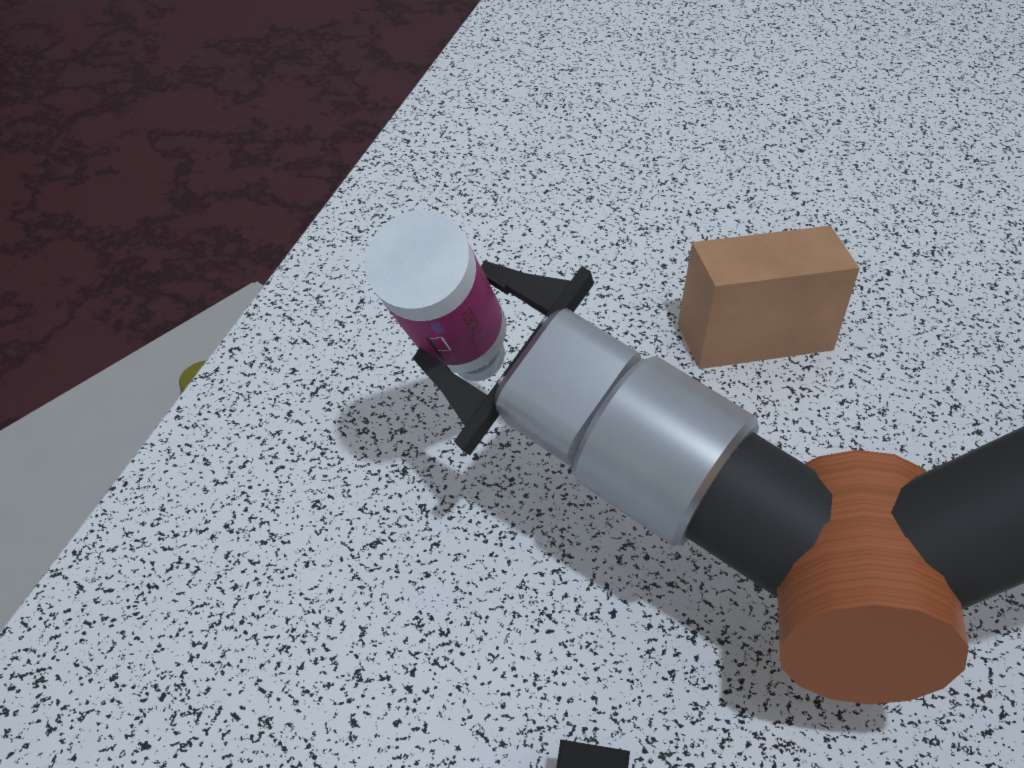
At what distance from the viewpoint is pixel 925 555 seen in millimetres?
431

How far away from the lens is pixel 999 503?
42.4 centimetres

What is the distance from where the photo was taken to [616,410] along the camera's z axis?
46.9cm

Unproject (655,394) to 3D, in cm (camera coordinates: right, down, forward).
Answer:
(6.1, 0.4, 47.0)

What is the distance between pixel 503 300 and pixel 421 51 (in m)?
2.268

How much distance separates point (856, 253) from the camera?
2.430 feet

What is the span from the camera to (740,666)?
0.518 metres

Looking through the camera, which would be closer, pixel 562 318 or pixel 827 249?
pixel 562 318

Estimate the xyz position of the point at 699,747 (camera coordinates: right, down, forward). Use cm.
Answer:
(8.3, 16.1, 48.9)

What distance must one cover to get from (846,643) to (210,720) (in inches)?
10.91

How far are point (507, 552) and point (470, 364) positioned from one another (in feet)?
0.326

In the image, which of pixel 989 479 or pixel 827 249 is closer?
pixel 989 479

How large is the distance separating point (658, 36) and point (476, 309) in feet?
1.776

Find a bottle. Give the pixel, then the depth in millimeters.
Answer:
[438,292], 467 millimeters

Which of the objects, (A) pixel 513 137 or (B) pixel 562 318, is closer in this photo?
(B) pixel 562 318

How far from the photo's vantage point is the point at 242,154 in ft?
8.097

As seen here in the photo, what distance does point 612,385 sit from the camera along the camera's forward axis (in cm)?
48.4

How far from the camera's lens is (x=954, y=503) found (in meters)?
0.432
